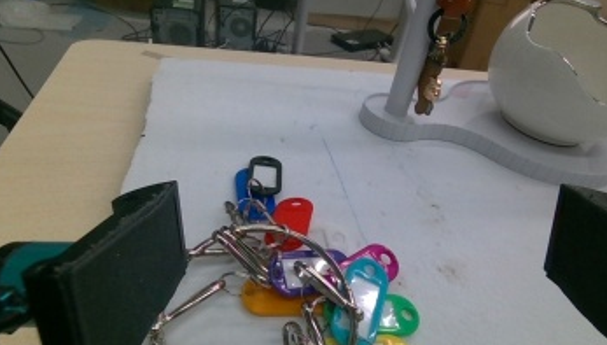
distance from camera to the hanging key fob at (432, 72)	28.8 centimeters
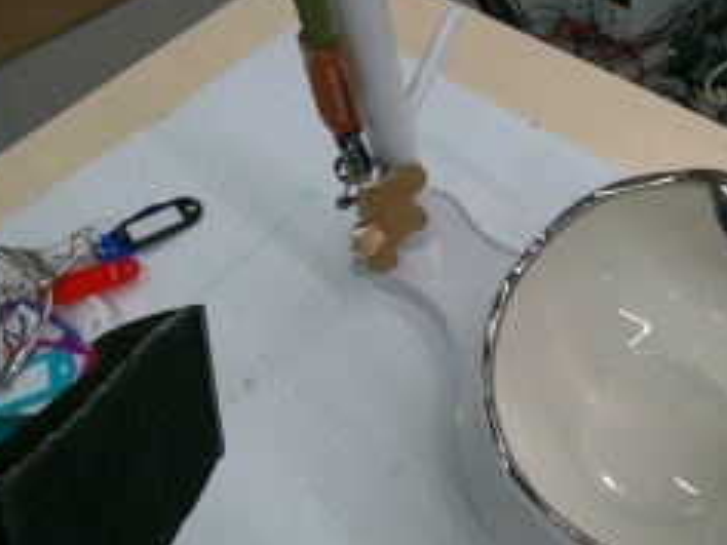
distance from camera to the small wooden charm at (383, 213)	29.0 centimeters
